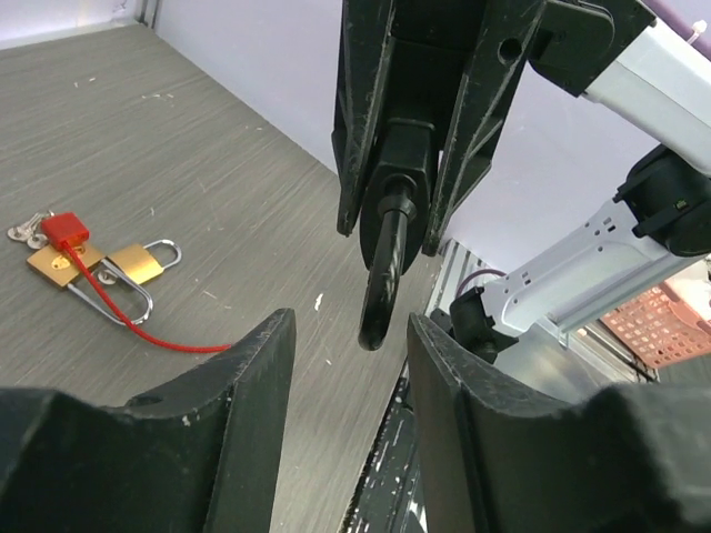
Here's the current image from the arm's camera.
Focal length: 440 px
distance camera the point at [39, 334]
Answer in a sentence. The estimated depth of the point at [39, 334] from the camera is 41.3 centimeters.
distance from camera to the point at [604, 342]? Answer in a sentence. From the lens, the point at [604, 342] is about 95.4 centimeters away.
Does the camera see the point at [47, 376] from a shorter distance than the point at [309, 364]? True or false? true
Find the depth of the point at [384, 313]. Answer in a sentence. The camera sees the point at [384, 313] at a depth of 12.6 centimeters.
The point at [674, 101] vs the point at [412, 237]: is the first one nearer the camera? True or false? false
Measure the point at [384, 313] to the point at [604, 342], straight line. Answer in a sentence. Measured in 3D, the distance from the point at [384, 313] to the point at [604, 342] is 100.1 centimeters.
